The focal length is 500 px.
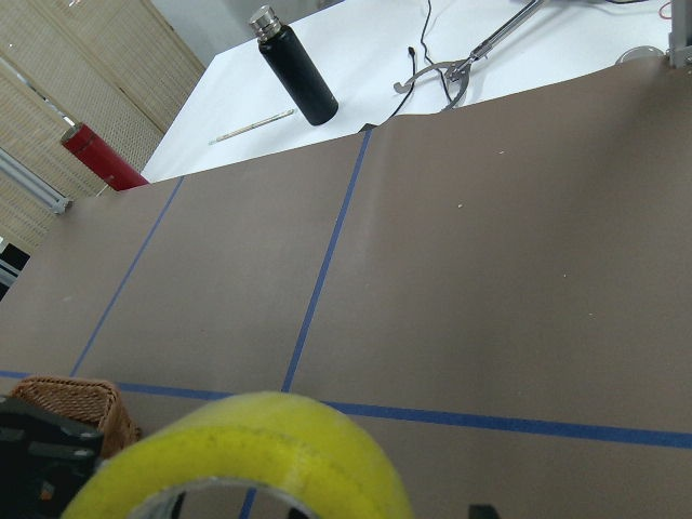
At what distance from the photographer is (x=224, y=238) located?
736mm

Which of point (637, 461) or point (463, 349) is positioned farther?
point (463, 349)

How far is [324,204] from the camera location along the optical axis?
2.171 ft

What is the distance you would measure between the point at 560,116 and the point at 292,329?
37.6 cm

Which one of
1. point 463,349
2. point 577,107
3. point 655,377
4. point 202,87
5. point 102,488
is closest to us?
point 102,488

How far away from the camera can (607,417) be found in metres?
0.355

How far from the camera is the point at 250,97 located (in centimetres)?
123.9

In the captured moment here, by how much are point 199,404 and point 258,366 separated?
0.085m

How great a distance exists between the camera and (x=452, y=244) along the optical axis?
0.516 metres

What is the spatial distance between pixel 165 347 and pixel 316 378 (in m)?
0.256

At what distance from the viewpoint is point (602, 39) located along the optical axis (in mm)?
733

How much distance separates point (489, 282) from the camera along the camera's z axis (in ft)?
1.533

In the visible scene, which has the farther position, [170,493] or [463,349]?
[463,349]

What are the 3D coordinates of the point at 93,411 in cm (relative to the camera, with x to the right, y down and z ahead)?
(-30.5, 18.5, 60.0)

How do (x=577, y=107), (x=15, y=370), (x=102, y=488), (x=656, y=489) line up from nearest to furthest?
1. (x=102, y=488)
2. (x=656, y=489)
3. (x=577, y=107)
4. (x=15, y=370)

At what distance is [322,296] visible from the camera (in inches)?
22.26

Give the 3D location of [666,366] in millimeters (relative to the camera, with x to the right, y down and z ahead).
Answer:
(229, 77, 355)

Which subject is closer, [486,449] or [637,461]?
[637,461]

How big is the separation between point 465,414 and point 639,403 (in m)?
0.126

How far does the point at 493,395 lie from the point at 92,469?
300 millimetres

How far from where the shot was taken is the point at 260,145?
106.9 centimetres

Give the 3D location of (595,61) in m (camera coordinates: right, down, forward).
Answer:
(0.358, -0.283, 0.715)

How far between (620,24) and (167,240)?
0.771 m
